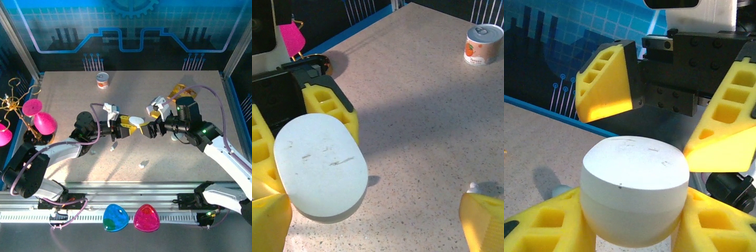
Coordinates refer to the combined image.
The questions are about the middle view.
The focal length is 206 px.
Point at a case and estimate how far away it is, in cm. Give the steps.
Pixel: (320, 165)
Opposite edges: (296, 118), (346, 218)
Span in the image = sqrt((346 - 296)^2 + (218 - 118)^2) = 112 px
Physical span ≈ 5.9 cm
Depth = focal length * physical span / span in the image = 206 * 5.9 / 112 = 10.9 cm
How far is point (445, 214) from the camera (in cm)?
32.0
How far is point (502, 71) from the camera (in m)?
0.465
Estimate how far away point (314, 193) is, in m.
0.094
